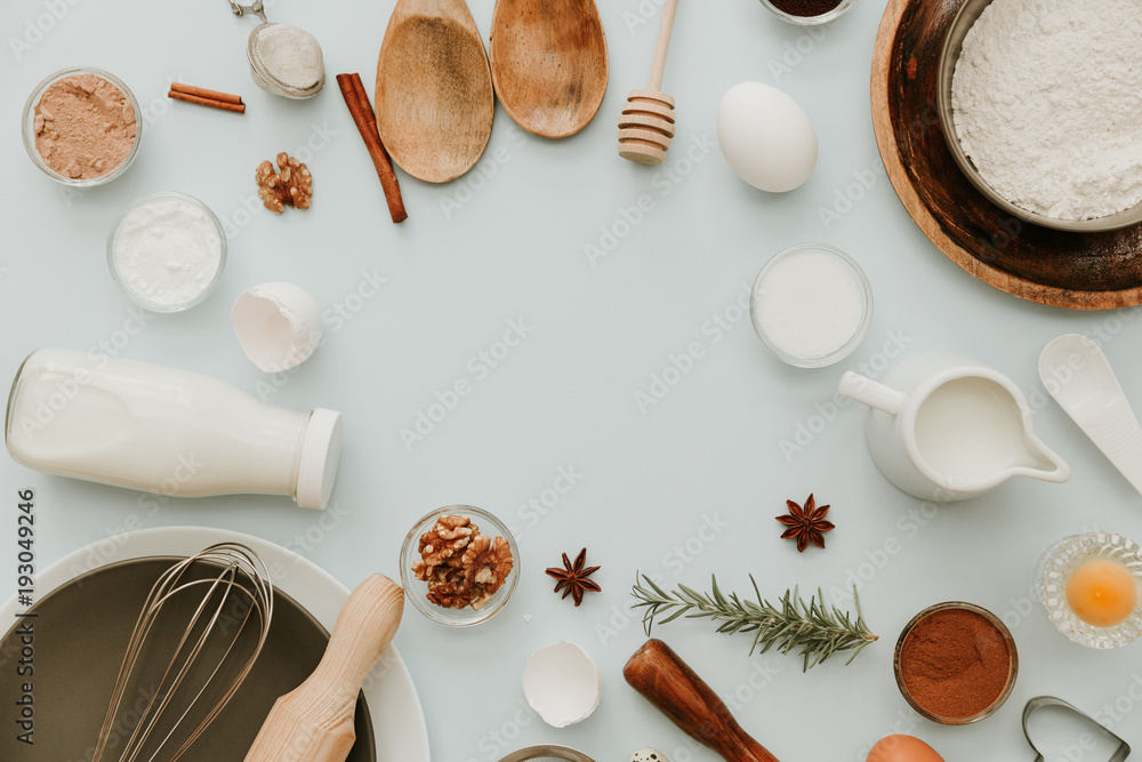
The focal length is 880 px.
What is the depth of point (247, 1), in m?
0.450
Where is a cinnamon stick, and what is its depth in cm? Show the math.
Location: (372, 142)
Edge pixels: (346, 74), (403, 221)
Apparent size = sqrt((403 - 346)^2 + (221 - 74)^2) = 158 px
Actual size: about 8.0 cm
Depth = focal length * actual size / apparent size = 880 * 8.0 / 158 = 44.6 cm
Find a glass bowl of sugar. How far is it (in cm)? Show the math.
Location: (811, 305)
Edge pixels: (791, 365), (830, 246)
Apparent size = sqrt((830 - 791)^2 + (365 - 246)^2) = 125 px
Actual size: about 6.1 cm
Depth = focal length * actual size / apparent size = 880 * 6.1 / 125 = 42.9 cm
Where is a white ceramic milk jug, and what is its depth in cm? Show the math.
Location: (951, 427)
Edge pixels: (842, 393), (1068, 466)
Apparent size = sqrt((1068 - 842)^2 + (466 - 393)^2) = 237 px
Actual size: about 11.1 cm
Depth = focal length * actual size / apparent size = 880 * 11.1 / 237 = 41.2 cm
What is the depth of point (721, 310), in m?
0.452
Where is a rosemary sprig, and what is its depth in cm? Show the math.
Location: (761, 618)
Edge pixels: (630, 591), (877, 639)
Apparent size = sqrt((877 - 630)^2 + (639 - 591)^2) = 252 px
Actual size: about 12.4 cm
Depth = focal length * actual size / apparent size = 880 * 12.4 / 252 = 43.3 cm
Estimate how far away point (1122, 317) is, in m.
0.444
